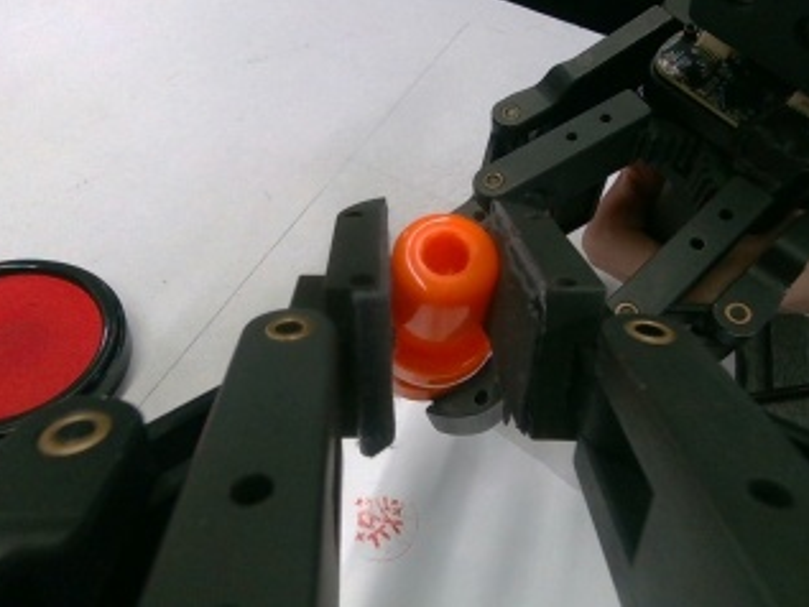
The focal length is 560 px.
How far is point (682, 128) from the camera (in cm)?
14.0
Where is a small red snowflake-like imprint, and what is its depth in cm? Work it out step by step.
Location: (384, 511)
Opposite edges: (385, 496), (385, 559)
Apparent span = 559 - 496 = 63 px
Physical span ≈ 1.9 cm
Distance from the camera = focal length * physical span / apparent span = 560 * 1.9 / 63 = 16.9 cm
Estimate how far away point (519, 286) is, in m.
0.087
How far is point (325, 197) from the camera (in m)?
0.257
